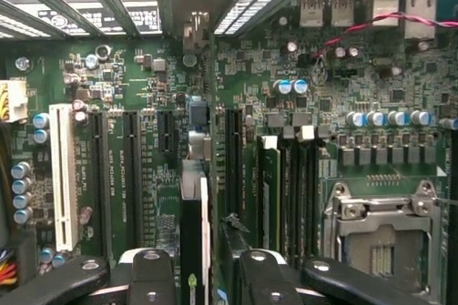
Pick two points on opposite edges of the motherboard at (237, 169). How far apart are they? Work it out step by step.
Physical span: about 27.1 cm
Endpoints: (14, 188), (450, 151)
Span in pixels = sqrt((450 - 14)^2 + (188 - 151)^2) = 438 px
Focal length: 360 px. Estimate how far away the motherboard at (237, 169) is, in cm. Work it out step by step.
Depth = focal length * physical span / span in pixels = 360 * 27.1 / 438 = 22.3 cm
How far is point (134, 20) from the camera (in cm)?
17.0
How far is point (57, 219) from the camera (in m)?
0.207
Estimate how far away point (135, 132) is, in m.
0.216
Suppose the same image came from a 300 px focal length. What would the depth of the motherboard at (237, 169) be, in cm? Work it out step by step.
Depth = focal length * physical span / span in pixels = 300 * 27.1 / 438 = 18.6 cm
